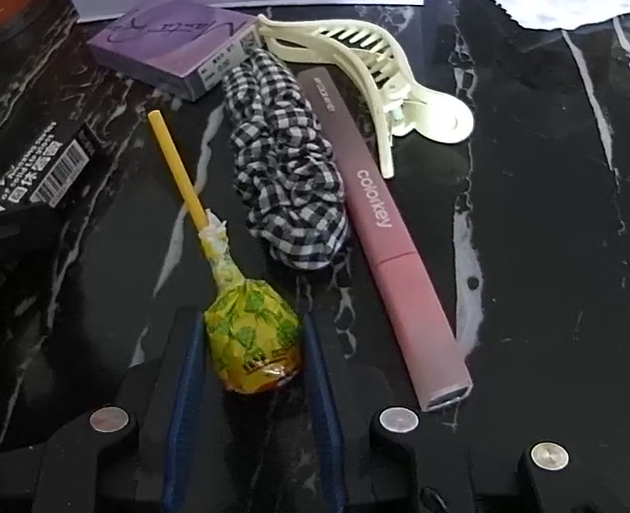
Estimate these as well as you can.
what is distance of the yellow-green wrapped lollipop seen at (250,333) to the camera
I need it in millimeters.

115

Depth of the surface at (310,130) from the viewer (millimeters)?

150

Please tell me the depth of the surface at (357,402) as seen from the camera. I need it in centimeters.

8.8

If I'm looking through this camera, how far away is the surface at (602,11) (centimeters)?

19.6

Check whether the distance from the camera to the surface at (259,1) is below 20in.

yes

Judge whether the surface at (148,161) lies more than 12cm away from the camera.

yes

